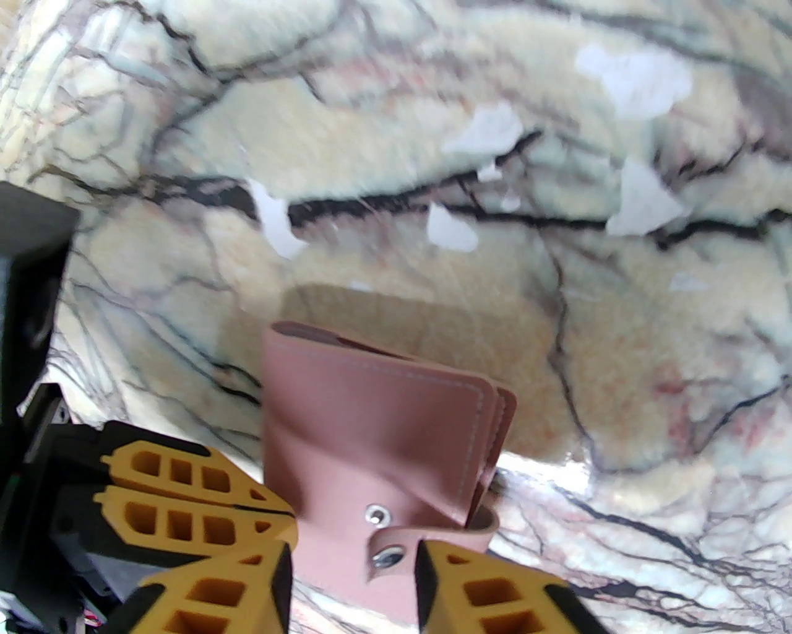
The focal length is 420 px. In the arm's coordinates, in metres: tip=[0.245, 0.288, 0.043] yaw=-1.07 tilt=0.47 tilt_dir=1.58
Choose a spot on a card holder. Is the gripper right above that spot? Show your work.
Card holder: pixel (383, 446)
Where the gripper would land: (398, 478)
Error right in the picture ≈ -0.005 m
Error up in the picture ≈ 0.010 m
Picture right, in the arm's axes = (cos(yaw), sin(yaw)) = (cos(-1.07), sin(-1.07)) = (0.480, -0.877)
Picture up, in the arm's axes = (-sin(yaw), cos(yaw)) = (0.877, 0.480)
Move = error right · picture right + error up · picture up = -0.005 · (0.480, -0.877) + 0.010 · (0.877, 0.480) = (0.006, 0.009) m
New position = tip + move = (0.245, 0.288) + (0.006, 0.009) = (0.251, 0.297) m
Length of the move = √(0.006² + 0.009²) = 0.011 m
Lined up (within 0.02 m)? 0.011 < 0.02, so yes
